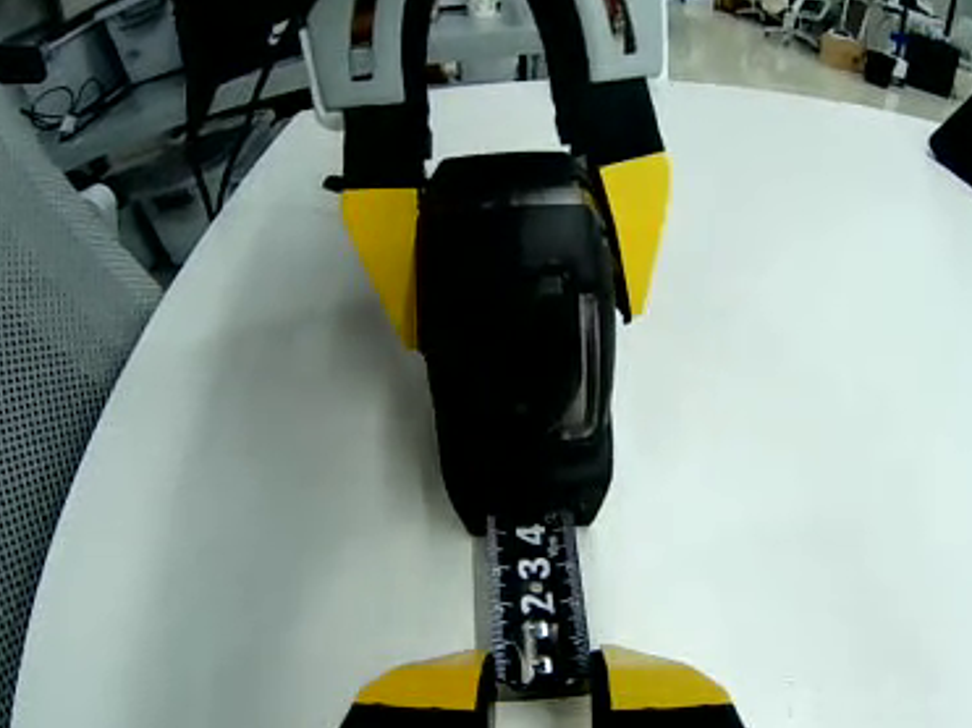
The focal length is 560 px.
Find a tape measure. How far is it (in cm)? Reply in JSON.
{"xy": [538, 627], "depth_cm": 12.3}
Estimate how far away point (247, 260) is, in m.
0.26
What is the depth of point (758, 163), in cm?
31.7
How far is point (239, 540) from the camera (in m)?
0.15
